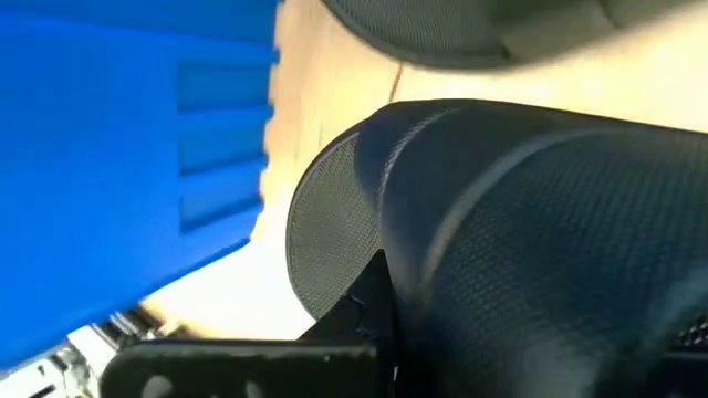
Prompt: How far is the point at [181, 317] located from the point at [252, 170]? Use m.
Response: 0.210

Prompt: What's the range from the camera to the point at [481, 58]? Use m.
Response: 0.137

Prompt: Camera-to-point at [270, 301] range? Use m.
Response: 0.269

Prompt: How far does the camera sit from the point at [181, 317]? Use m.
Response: 0.342

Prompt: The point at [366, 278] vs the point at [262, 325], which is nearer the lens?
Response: point at [366, 278]

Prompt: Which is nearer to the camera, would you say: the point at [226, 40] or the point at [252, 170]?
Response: point at [226, 40]

